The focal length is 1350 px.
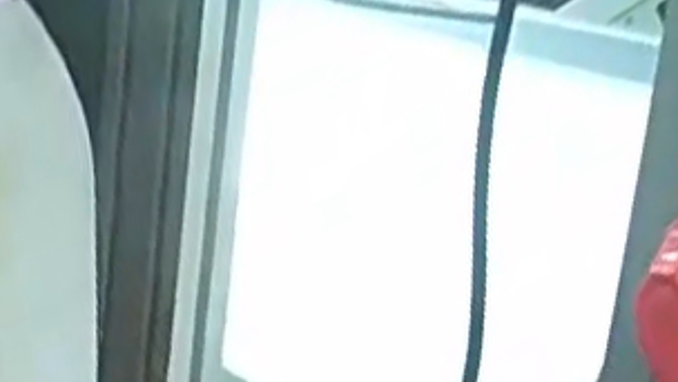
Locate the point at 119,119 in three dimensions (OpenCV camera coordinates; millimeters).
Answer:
(-92, -30, 564)

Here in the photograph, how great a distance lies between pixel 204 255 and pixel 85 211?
14.4cm

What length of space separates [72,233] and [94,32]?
0.177 metres

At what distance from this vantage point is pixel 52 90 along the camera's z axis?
15.27 inches

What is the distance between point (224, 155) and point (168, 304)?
0.215 feet

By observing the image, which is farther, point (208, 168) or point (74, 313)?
point (208, 168)

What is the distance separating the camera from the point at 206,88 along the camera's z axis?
531 mm

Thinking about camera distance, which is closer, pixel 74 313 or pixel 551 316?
pixel 74 313

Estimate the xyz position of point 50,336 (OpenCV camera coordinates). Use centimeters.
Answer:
(-8.8, 4.4, 40.8)

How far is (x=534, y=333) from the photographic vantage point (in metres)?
0.778

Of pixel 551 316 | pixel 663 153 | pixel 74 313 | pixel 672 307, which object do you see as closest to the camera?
pixel 74 313

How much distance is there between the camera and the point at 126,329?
57.2cm

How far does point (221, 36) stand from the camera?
1.739 ft

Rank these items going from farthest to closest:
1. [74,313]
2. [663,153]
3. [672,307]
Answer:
[663,153], [672,307], [74,313]

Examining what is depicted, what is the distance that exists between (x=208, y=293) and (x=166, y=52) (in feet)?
0.331

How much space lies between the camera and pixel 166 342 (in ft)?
1.811

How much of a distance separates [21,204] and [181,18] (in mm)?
160

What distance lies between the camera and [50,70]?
1.263 ft

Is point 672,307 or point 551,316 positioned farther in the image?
point 551,316

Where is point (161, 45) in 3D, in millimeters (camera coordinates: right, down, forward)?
(-71, -58, 541)

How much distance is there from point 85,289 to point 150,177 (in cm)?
14.1

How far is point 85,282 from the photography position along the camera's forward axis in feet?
1.365

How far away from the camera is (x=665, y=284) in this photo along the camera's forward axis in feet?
1.726
